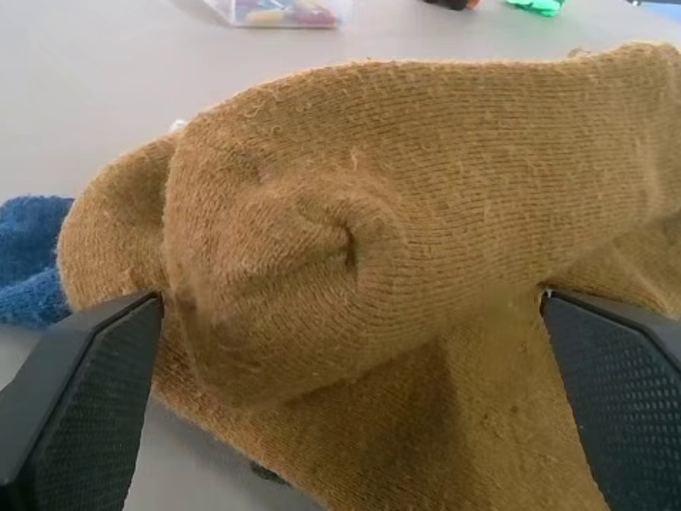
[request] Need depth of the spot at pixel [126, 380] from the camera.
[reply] About 3.1 in.
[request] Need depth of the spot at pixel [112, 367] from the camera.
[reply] About 3.0 in.
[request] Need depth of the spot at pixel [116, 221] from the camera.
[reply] About 4.4 in.
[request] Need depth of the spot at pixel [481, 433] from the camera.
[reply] About 4.3 in.
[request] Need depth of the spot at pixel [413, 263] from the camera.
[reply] About 3.7 in.
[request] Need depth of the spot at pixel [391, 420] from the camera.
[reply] About 4.4 in.
